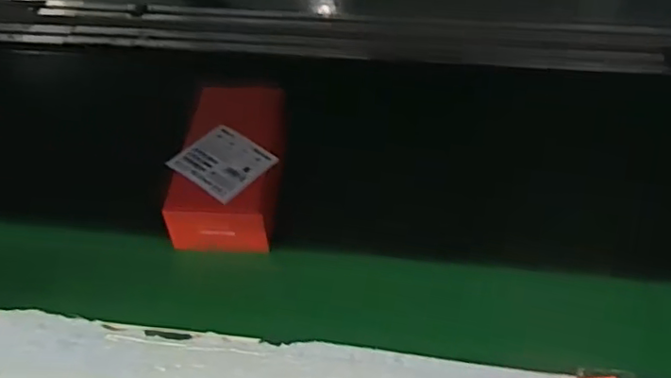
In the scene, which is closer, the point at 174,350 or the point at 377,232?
the point at 174,350

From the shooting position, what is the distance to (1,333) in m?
0.492

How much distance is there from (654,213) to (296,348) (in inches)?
22.81

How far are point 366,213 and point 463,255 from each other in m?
0.166

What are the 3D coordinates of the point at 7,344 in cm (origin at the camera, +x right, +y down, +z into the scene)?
(-26.3, 12.4, 48.7)

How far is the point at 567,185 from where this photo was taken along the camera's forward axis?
875 mm

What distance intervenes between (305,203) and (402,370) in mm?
402

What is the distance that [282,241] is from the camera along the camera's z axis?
2.687ft

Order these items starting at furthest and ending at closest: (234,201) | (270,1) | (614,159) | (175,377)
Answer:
(270,1) → (614,159) → (234,201) → (175,377)

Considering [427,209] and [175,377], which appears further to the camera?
[427,209]

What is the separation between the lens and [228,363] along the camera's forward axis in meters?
0.476

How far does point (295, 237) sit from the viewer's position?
83.7 cm

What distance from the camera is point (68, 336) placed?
494 millimetres

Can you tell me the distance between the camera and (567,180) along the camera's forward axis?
87.6 cm

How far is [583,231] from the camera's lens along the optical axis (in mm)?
868

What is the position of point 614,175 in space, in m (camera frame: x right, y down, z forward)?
(0.387, -0.019, 0.843)

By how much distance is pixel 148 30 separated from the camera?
0.838 meters

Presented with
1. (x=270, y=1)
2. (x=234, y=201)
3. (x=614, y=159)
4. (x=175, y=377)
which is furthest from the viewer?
(x=270, y=1)

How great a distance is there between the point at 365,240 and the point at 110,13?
19.13 inches

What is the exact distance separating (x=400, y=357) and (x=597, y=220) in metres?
0.499

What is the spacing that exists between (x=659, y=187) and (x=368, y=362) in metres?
0.551

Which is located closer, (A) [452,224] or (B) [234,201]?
(B) [234,201]

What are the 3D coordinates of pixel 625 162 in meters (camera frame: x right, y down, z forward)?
(0.398, -0.037, 0.836)
